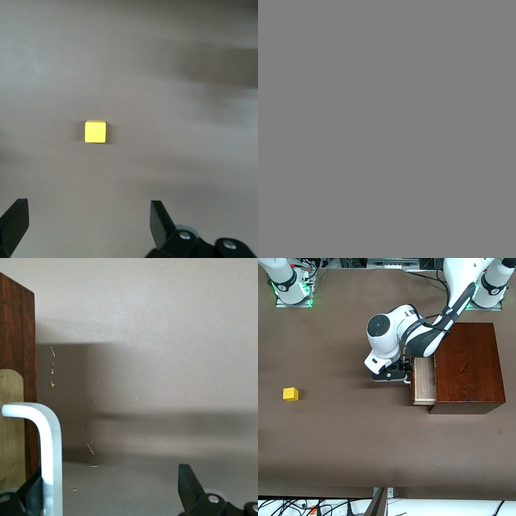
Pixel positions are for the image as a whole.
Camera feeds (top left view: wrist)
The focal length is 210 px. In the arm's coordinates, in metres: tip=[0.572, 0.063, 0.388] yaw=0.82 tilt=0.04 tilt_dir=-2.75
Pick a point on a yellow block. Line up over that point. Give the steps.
Yellow block: pixel (94, 131)
Spot straight below the gripper: (104, 140)
Gap right in the image ≈ -0.023 m
Gap up in the image ≈ 0.022 m
Image right, in the arm's axes = (cos(yaw), sin(yaw)) = (cos(0.82), sin(0.82)) = (0.682, 0.731)
Image up, in the arm's axes = (-sin(yaw), cos(yaw)) = (-0.731, 0.682)
Move = gap right · image right + gap up · image up = -0.023 · (0.682, 0.731) + 0.022 · (-0.731, 0.682) = (-0.032, -0.002) m
Target = tip + move = (0.572, 0.063) + (-0.032, -0.002) = (0.540, 0.061) m
Length of the move = √((-0.032)² + (-0.002)²) = 0.032 m
Already lined up (within 0.02 m)? 0.032 ≥ 0.02, so no
